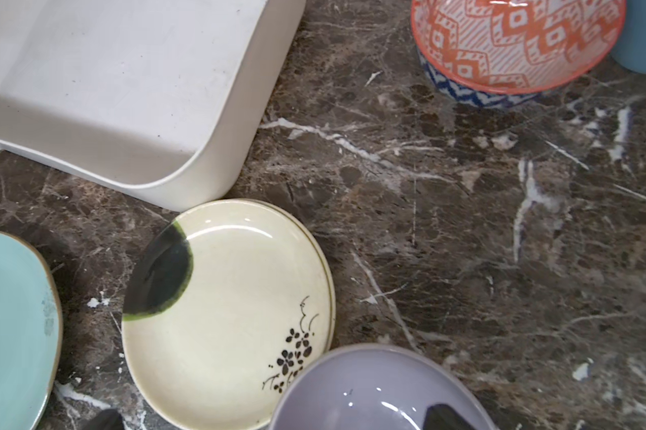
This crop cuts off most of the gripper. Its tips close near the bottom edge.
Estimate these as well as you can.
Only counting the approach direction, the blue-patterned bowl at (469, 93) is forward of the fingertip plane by 16.4 centimetres.
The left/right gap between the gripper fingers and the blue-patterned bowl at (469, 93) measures 12.4 centimetres to the right.
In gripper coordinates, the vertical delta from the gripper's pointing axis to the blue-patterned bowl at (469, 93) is 6.3 centimetres up.
